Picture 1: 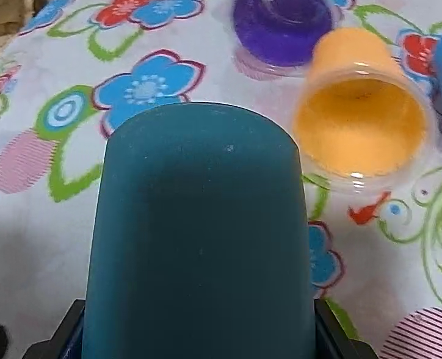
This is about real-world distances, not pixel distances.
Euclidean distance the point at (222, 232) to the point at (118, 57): 10.4 inches
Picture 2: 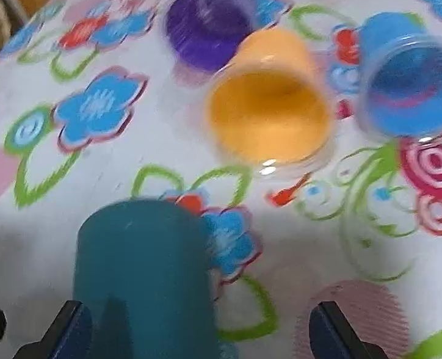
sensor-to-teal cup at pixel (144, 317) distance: 5.3 inches
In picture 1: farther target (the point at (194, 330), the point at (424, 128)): the point at (424, 128)
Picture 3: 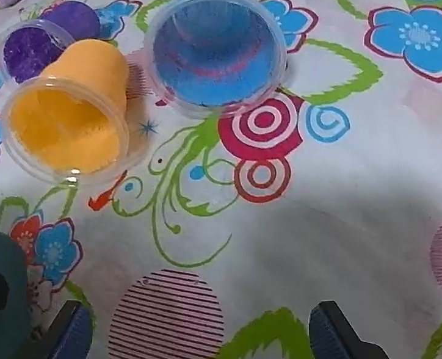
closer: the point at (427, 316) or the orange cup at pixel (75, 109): the point at (427, 316)
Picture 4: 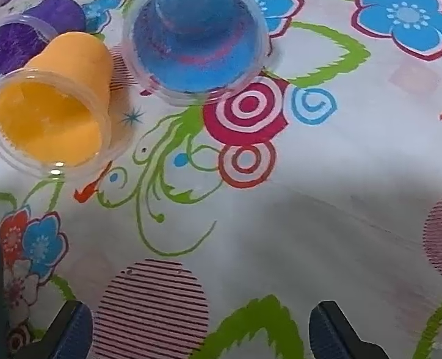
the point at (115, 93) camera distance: 9.9 inches
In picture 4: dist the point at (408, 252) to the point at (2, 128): 8.9 inches
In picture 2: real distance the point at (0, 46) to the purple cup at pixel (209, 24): 25.8 inches
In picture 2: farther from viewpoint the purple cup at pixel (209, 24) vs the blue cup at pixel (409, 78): the purple cup
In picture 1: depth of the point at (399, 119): 7.8 inches
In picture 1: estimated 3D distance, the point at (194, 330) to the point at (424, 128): 6.1 inches
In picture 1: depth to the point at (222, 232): 3.4 inches
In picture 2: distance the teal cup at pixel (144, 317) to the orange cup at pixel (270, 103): 6.8 inches
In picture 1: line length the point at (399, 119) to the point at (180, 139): 6.1 inches
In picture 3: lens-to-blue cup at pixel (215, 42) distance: 10.0 inches
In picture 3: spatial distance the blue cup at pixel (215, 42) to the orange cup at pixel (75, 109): 4.3 inches
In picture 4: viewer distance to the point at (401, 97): 7.1 inches
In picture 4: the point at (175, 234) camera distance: 7.1 inches
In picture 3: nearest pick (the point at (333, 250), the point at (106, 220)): the point at (333, 250)
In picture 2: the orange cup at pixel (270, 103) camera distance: 10.0 inches
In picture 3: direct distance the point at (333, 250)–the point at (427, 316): 2.1 inches
